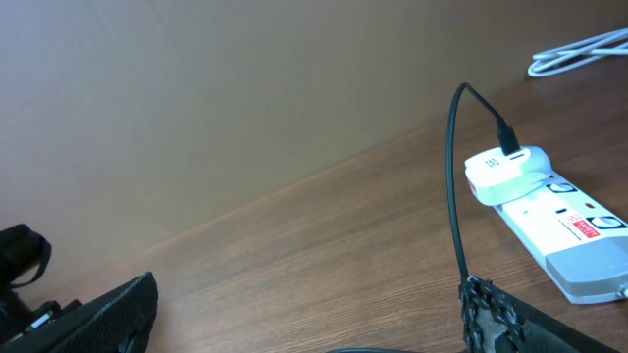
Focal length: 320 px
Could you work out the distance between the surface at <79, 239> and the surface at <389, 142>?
74.5 cm
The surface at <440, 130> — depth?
54.6 cm
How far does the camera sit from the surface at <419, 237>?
35.7 cm
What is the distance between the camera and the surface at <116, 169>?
66.0 cm
